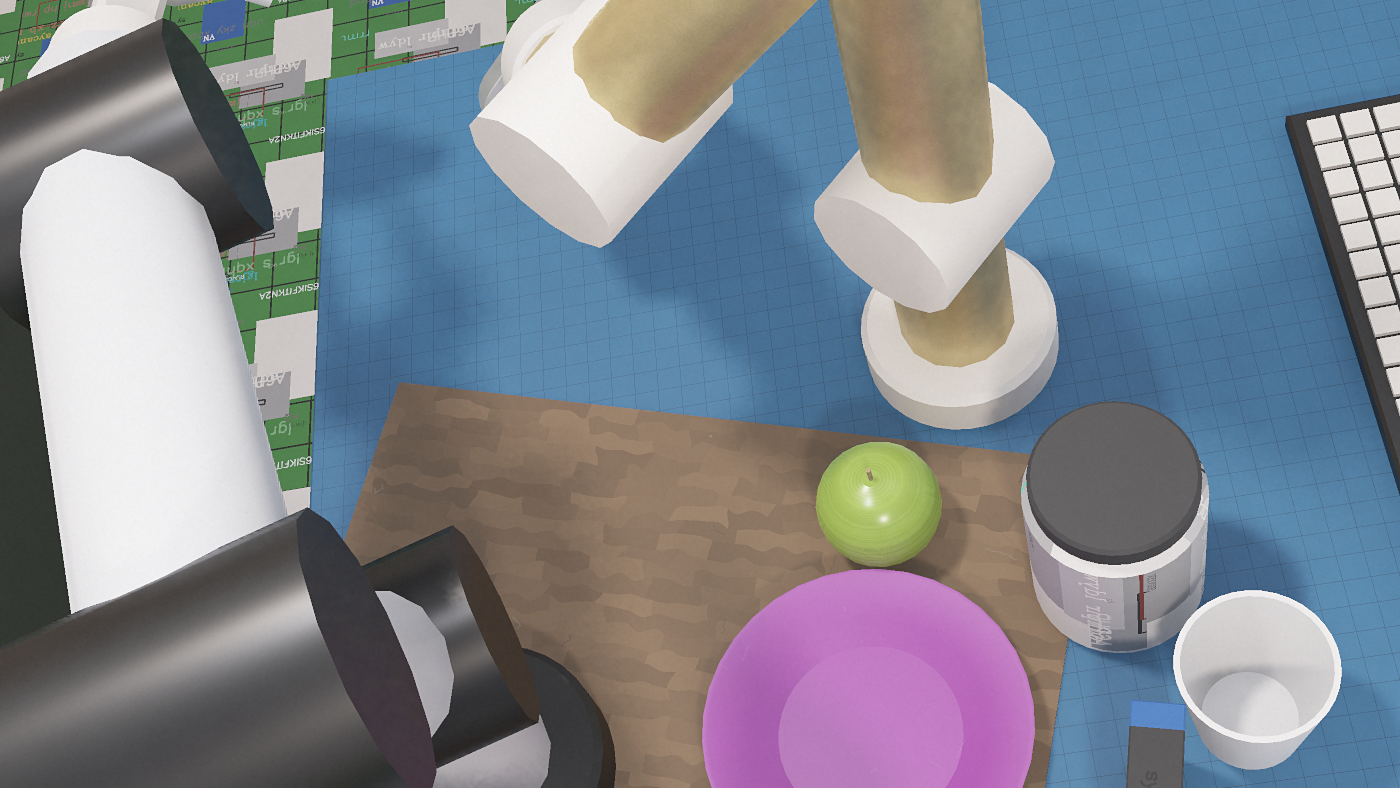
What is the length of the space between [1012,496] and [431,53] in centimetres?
154.0

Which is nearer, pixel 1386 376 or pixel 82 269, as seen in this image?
pixel 82 269

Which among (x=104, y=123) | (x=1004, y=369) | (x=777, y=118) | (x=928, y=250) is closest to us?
(x=104, y=123)

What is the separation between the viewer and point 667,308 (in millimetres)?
1122

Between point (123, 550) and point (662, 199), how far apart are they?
621 millimetres

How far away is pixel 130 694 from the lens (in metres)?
0.539

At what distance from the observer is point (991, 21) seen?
1.175 metres

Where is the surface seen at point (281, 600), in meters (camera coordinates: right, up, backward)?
(-0.125, -0.062, -0.543)

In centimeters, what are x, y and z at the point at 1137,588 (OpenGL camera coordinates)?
(21.0, -9.3, -87.4)

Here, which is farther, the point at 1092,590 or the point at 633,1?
the point at 1092,590

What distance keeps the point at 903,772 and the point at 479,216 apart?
18.47 inches

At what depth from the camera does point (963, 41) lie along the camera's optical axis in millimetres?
789

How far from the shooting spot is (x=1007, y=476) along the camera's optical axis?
39.99 inches

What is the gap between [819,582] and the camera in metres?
0.986

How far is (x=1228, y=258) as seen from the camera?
1054mm

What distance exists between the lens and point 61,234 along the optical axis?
705 millimetres

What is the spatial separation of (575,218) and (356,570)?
0.273 meters
